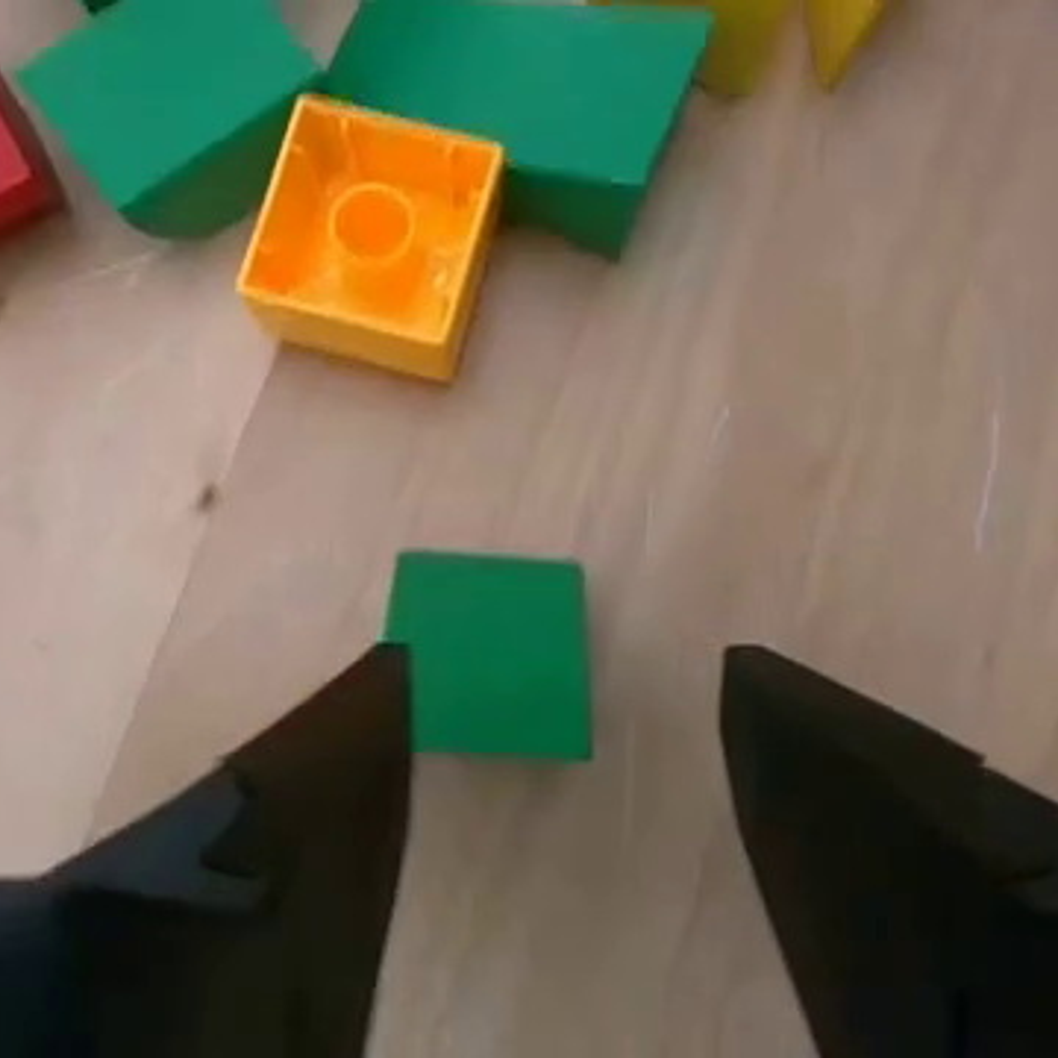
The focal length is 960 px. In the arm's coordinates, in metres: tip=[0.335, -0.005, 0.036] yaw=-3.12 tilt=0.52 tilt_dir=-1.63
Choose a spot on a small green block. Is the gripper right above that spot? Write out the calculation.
Small green block: at (492, 653)
Going straight down, the gripper lands at: (548, 704)
Offset right in the image ≈ -0.008 m
Offset up in the image ≈ 0.007 m
Image right, in the arm's axes = (cos(yaw), sin(yaw)) = (cos(-3.12), sin(-3.12)) = (-1.000, -0.022)
Image up, in the arm's axes = (-sin(yaw), cos(yaw)) = (0.022, -1.000)
Move = offset right × image right + offset up × image up = -0.008 × (-1.000, -0.022) + 0.007 × (0.022, -1.000) = (0.008, -0.007) m
Goal = tip + move = (0.335, -0.005) + (0.008, -0.007) = (0.343, -0.012) m
Distance to move = √(0.008² + (-0.007)²) = 0.011 m
Lined up (within 0.02 m)? 0.011 < 0.02, so yes
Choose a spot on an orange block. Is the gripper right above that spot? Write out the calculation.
Orange block: at (377, 236)
Going straight down, the gripper lands at: (548, 704)
Offset right in the image ≈ -0.024 m
Offset up in the image ≈ 0.071 m
Image right, in the arm's axes = (cos(yaw), sin(yaw)) = (cos(-3.12), sin(-3.12)) = (-1.000, -0.022)
Image up, in the arm's axes = (-sin(yaw), cos(yaw)) = (0.022, -1.000)
Move = offset right × image right + offset up × image up = -0.024 × (-1.000, -0.022) + 0.071 × (0.022, -1.000) = (0.026, -0.070) m
Goal = tip + move = (0.335, -0.005) + (0.026, -0.070) = (0.361, -0.075) m
Distance to move = √(0.026² + (-0.070)²) = 0.075 m
Lined up (within 0.02 m)? 0.075 ≥ 0.02, so no
